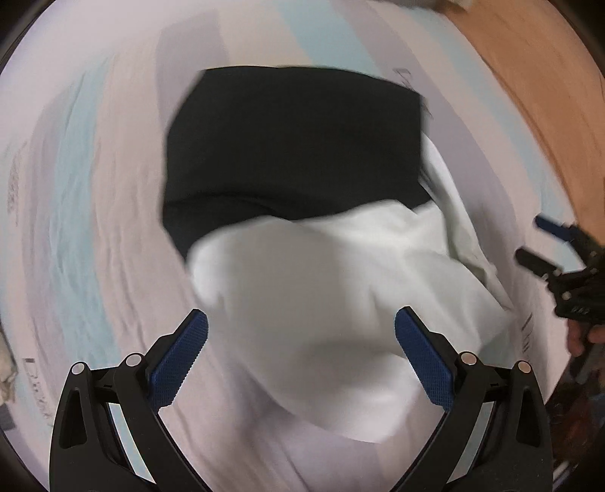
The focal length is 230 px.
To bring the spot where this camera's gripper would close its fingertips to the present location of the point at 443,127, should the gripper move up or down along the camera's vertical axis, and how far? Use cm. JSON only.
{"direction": "up", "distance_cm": 25.1}

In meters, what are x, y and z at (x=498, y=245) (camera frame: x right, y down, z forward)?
(0.315, -0.007, 0.273)

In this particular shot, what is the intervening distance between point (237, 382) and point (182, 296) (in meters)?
0.108

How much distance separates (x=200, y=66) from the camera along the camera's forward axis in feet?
0.936

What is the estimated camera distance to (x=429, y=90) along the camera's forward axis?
334 mm

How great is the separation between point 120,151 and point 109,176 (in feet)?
0.143

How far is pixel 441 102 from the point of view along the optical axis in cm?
33.2

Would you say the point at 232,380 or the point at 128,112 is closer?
the point at 232,380

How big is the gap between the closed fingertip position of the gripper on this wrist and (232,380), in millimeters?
148

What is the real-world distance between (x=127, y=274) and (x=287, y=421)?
247mm

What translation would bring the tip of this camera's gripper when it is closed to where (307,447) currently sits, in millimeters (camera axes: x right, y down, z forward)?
(7, 189, 63)

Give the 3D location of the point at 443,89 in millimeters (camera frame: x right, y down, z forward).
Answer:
(305, -343, 341)

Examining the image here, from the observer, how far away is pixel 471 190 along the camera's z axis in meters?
0.295

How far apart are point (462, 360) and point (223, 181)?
0.206 meters

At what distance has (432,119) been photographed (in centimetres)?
31.9

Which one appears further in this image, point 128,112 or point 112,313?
point 128,112

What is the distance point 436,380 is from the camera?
67mm

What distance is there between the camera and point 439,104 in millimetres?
330

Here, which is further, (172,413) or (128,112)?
(128,112)

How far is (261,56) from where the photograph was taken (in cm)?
30.0

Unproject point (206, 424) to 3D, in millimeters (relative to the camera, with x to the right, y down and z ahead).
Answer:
(-106, 197, 193)

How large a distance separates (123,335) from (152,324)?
0.050m

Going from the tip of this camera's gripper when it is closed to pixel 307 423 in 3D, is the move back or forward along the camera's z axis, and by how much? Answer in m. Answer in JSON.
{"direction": "forward", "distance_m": 0.071}

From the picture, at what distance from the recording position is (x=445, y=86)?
13.53 inches

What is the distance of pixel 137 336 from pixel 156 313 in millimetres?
40
